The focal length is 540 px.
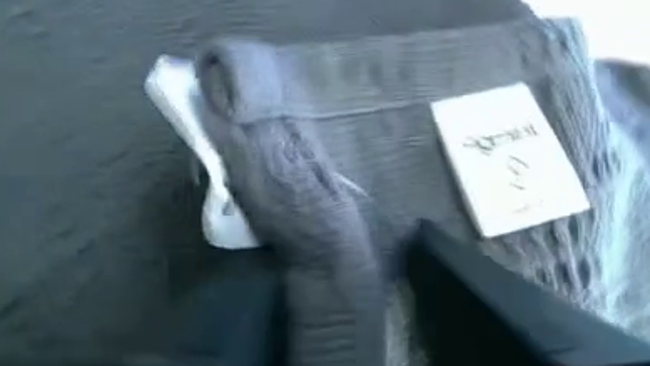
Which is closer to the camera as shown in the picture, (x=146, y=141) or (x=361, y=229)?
(x=361, y=229)

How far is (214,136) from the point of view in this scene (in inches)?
3.69

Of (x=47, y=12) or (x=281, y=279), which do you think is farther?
(x=47, y=12)

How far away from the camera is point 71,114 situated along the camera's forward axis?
12.6 centimetres

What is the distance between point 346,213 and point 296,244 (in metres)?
0.01

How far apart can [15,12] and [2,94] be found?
0.02 metres

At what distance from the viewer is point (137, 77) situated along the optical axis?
13.3cm

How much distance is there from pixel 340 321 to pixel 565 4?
194 mm

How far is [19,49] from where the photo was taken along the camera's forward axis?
123 mm

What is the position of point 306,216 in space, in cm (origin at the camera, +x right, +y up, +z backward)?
(-0.3, -0.6, -9.2)

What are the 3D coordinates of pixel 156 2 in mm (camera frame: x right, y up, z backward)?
(-44, 47, -138)

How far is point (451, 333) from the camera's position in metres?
0.09

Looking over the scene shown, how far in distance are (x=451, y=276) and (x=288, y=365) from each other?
0.099 ft

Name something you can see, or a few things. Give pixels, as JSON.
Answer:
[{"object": "small white sewn-in label", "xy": [508, 162]}]

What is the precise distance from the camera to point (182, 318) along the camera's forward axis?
6.6 cm

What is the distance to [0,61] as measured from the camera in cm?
12.2

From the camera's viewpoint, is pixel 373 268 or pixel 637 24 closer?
pixel 373 268

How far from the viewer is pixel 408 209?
10.4cm
